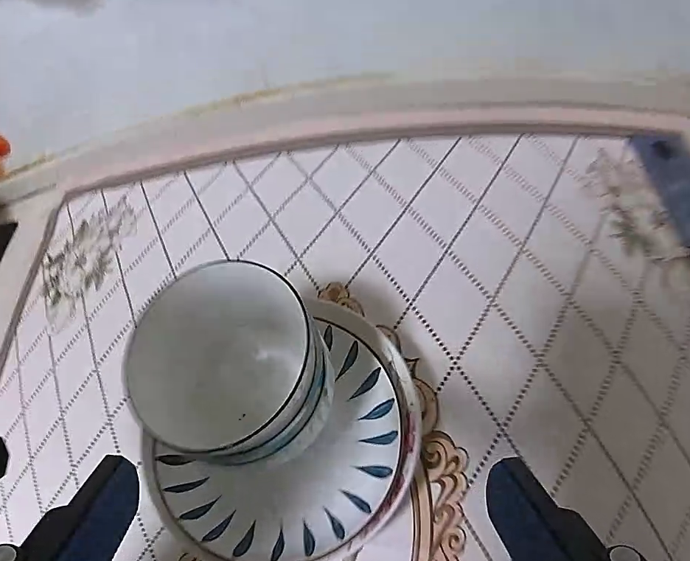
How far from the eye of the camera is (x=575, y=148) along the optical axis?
0.425 meters

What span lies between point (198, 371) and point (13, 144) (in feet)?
1.811

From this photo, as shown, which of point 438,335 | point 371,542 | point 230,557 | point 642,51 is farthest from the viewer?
point 642,51

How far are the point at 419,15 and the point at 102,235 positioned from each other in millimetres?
440

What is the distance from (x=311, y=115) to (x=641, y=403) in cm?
45.0

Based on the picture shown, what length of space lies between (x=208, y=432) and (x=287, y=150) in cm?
34.6

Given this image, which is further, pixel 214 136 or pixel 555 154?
pixel 214 136

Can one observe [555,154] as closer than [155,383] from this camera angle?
No

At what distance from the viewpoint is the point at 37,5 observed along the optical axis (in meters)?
0.352

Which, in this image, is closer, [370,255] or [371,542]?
[371,542]

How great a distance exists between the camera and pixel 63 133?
1.737 ft

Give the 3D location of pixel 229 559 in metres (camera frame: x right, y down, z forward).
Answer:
(-0.070, 0.173, 0.237)

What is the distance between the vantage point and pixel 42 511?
31.7 centimetres

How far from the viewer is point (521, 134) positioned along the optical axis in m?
0.448

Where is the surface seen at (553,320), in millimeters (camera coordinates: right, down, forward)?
(165, 28, 332)

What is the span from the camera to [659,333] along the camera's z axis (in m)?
0.305

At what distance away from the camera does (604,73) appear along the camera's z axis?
429 millimetres

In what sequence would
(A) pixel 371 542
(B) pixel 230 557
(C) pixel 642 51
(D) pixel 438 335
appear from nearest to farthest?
(B) pixel 230 557 < (A) pixel 371 542 < (D) pixel 438 335 < (C) pixel 642 51

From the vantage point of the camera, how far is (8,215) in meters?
0.595

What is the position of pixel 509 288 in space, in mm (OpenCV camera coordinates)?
(134, 4, 354)

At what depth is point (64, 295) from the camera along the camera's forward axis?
45.7 cm

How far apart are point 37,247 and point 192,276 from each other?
0.422 meters

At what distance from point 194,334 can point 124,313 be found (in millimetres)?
198
